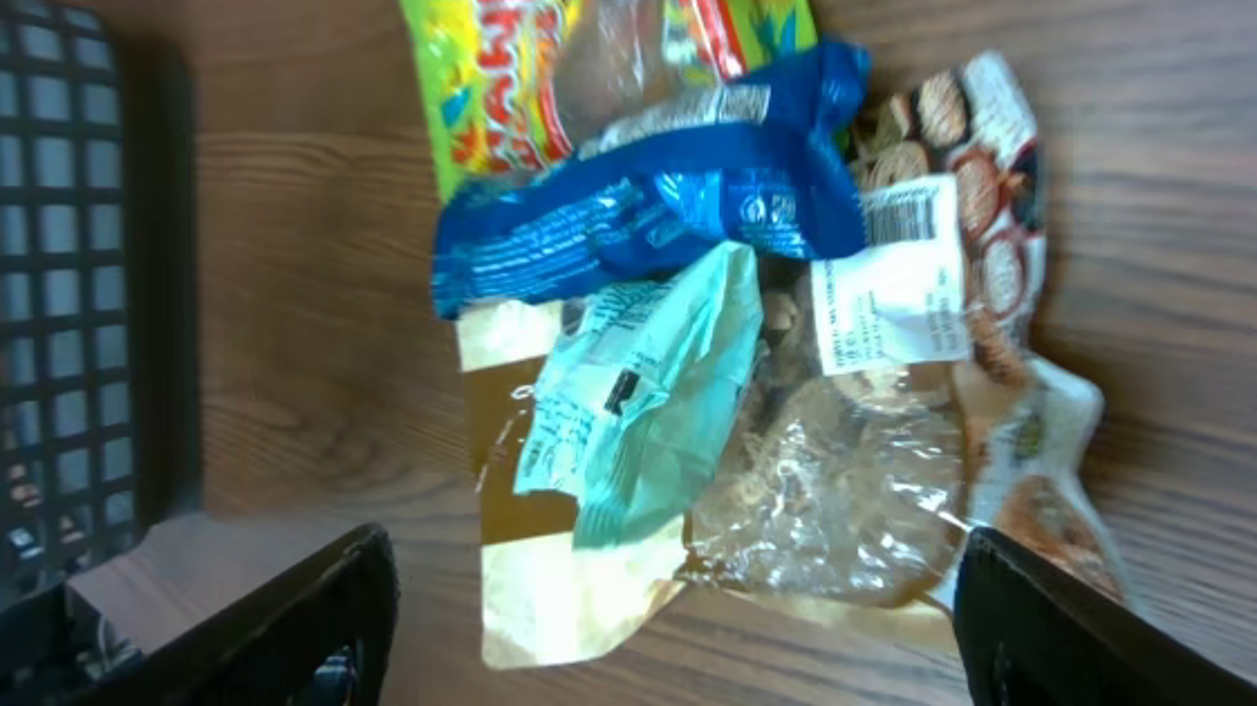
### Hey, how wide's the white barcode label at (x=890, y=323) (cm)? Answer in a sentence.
It measures about 3.8 centimetres.

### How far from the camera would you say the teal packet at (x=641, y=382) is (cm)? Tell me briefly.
Somewhere near 17.3 centimetres.

